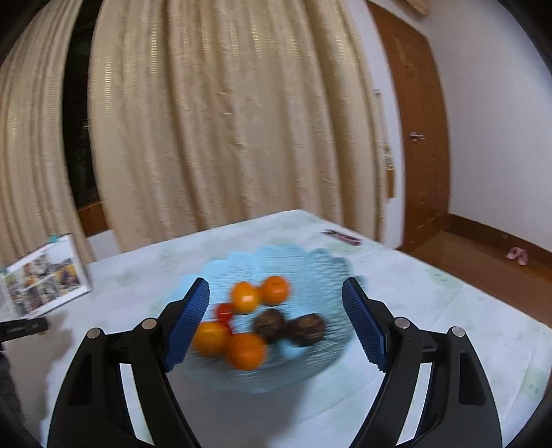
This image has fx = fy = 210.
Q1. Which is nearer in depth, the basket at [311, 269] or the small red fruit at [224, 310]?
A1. The small red fruit.

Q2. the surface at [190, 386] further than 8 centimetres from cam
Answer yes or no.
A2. Yes.

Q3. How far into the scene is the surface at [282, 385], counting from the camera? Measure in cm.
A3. About 10.8 centimetres.

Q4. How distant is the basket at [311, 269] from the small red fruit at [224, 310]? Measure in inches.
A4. About 4.7 inches.

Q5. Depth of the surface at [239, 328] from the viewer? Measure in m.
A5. About 0.226 metres.

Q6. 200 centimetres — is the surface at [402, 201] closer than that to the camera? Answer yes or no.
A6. Yes.

